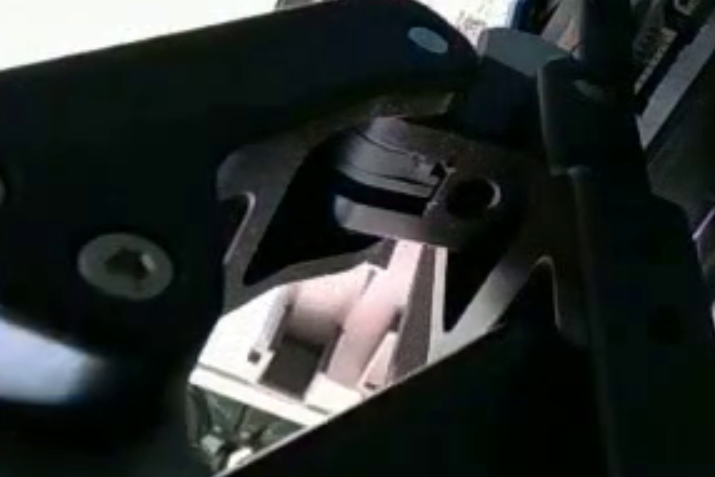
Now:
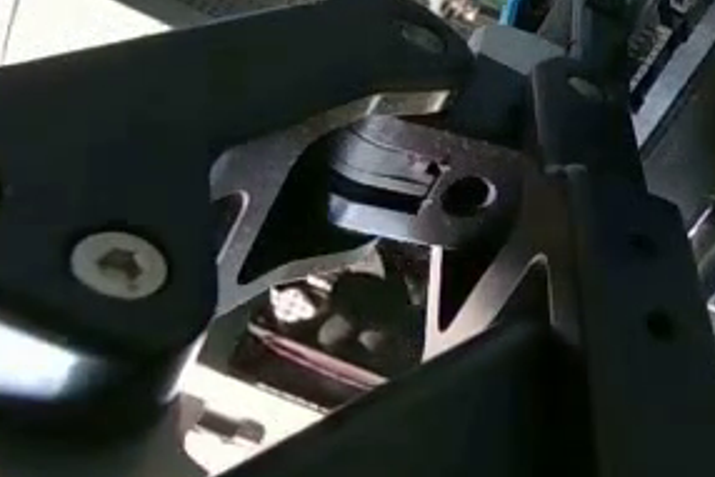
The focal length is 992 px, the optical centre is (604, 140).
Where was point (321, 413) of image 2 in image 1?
hidden
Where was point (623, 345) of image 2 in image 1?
on the gripper
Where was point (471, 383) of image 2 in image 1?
on the gripper
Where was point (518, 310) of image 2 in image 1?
on the gripper
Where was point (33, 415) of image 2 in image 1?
on the gripper
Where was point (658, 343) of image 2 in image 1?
on the gripper
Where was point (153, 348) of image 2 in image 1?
on the gripper
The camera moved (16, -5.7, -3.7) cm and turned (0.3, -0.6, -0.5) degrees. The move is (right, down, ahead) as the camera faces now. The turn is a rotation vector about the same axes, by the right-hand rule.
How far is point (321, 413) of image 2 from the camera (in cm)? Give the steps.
Same point in image 1: hidden, so can't triangulate
Estimated depth: about 42.2 cm
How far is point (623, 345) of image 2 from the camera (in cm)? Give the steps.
Same point in image 1: it moves with the camera, so can't triangulate
Estimated depth: about 8.0 cm
